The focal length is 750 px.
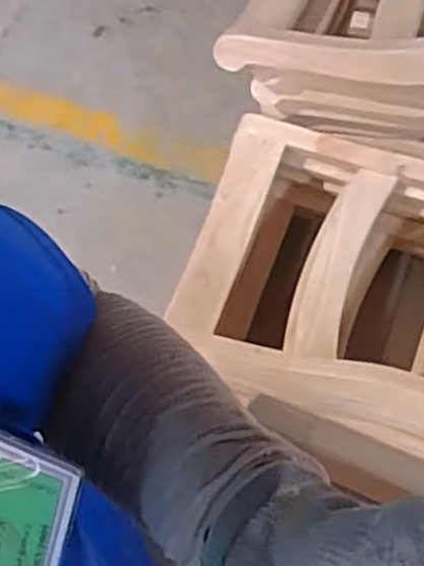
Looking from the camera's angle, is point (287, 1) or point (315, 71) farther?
point (287, 1)

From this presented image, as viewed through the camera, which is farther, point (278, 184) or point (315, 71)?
point (278, 184)

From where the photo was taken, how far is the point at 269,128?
4.033 ft

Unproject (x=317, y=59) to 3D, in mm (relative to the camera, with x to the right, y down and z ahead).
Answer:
(140, -286, 1037)

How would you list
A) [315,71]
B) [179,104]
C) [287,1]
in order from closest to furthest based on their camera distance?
1. [315,71]
2. [287,1]
3. [179,104]

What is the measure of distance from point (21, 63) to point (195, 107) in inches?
17.56

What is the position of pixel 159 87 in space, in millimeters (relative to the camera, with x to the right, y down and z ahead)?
(-112, -420, 1765)

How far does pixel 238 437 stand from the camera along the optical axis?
0.268 metres

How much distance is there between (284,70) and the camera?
108.0 centimetres

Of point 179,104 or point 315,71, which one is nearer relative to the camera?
point 315,71

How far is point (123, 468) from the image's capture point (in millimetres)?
294

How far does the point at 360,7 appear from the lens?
5.088 feet

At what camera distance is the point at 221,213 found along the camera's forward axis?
47.11 inches

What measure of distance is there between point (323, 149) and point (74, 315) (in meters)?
0.927

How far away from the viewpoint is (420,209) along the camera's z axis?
3.957ft

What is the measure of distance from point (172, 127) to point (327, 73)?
0.715 metres

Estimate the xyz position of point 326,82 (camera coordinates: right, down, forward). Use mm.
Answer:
(158, -266, 1073)

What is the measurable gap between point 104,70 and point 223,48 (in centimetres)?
79.8

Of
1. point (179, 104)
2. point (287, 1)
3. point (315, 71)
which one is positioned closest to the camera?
point (315, 71)

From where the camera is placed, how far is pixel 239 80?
66.29 inches

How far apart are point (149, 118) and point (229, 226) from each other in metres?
0.644

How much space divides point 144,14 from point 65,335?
164.0 cm

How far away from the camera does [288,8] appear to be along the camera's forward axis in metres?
1.276
